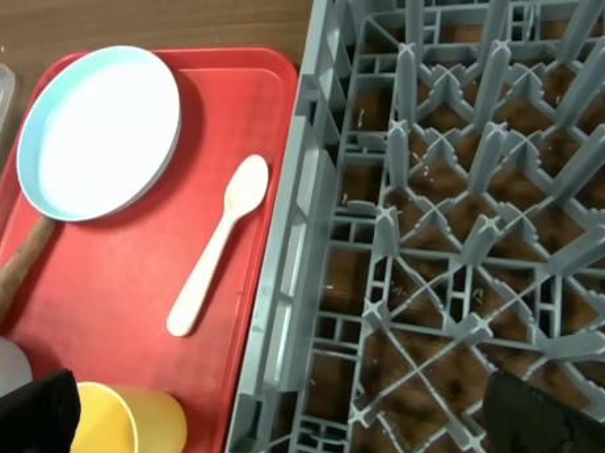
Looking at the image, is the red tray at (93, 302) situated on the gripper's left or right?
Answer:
Left.
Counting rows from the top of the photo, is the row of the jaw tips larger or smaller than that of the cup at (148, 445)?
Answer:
Smaller.
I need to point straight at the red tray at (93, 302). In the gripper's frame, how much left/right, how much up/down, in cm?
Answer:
Left 16.7cm; down 13.9cm.
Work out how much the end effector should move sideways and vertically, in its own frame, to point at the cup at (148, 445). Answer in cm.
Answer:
Left 8.0cm; down 15.1cm.
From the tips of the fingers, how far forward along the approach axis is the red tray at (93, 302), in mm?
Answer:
Approx. 243mm.
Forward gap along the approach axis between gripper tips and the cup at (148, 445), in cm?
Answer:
Approx. 10.8cm.
